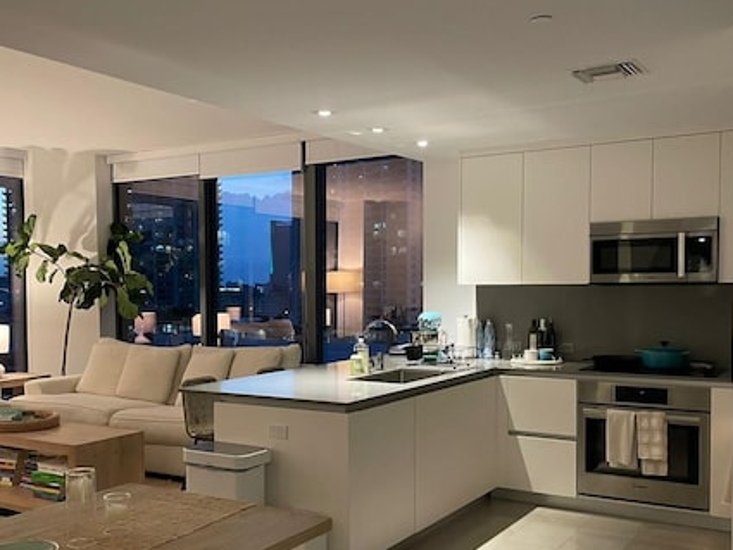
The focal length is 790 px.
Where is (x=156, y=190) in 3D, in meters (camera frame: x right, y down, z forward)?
(-2.13, -0.86, 7.95)

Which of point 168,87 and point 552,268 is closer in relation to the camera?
point 168,87

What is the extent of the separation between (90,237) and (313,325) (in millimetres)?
2574

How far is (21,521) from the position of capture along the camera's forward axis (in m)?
2.16

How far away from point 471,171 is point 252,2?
3.28 meters

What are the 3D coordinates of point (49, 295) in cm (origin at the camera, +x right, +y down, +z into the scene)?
(-322, 21, 784)

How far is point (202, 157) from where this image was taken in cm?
747

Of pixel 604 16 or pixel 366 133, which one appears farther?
pixel 366 133

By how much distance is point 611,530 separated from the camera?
4699 mm

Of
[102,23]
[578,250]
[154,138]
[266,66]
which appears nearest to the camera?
[102,23]

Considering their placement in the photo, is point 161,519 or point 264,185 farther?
point 264,185

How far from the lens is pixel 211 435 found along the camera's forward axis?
4.33 m

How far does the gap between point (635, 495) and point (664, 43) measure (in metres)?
2.78

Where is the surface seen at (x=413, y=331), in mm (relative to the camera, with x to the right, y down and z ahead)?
(347, 432, 6025)

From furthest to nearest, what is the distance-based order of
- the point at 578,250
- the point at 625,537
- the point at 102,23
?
1. the point at 578,250
2. the point at 625,537
3. the point at 102,23

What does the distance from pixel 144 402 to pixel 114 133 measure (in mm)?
2332

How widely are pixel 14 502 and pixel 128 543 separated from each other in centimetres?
351

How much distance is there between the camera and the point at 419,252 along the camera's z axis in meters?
6.34

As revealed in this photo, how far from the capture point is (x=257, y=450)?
3.82 m

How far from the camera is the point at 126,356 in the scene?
683 centimetres

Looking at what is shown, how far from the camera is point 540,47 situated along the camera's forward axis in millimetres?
3341

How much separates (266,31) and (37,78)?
8.35 feet

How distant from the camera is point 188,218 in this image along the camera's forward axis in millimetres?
7760
